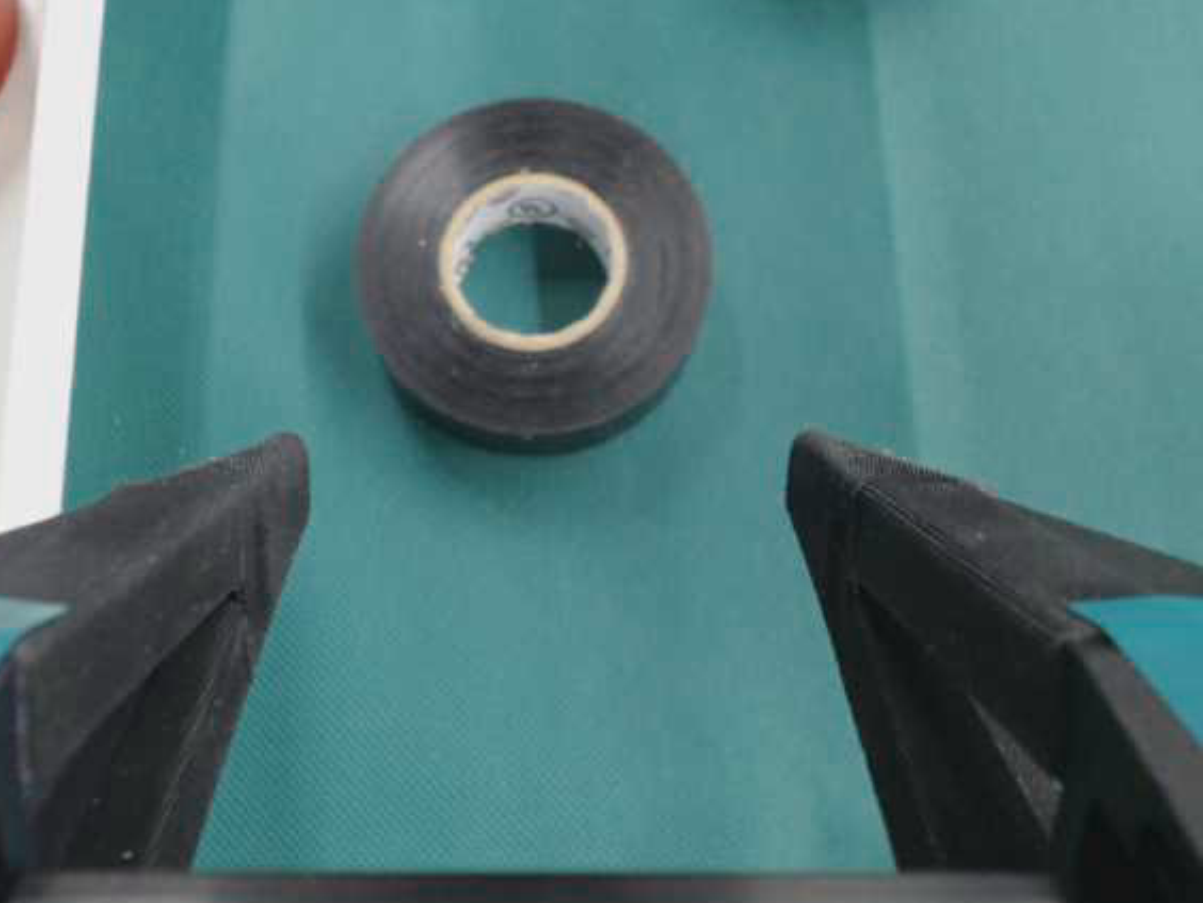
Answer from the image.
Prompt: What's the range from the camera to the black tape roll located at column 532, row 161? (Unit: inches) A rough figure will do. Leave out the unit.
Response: 11

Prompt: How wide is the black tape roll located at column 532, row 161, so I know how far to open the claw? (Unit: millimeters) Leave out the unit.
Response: 67

